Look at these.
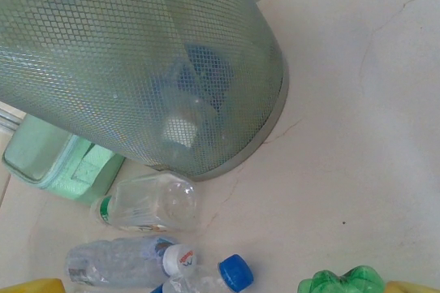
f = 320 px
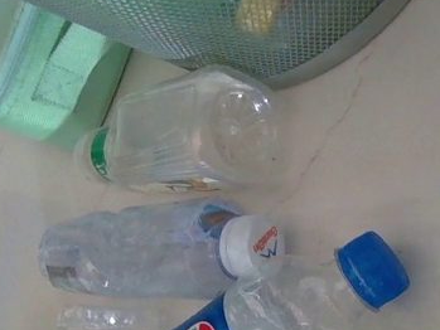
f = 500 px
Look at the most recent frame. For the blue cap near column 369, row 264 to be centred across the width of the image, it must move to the left.
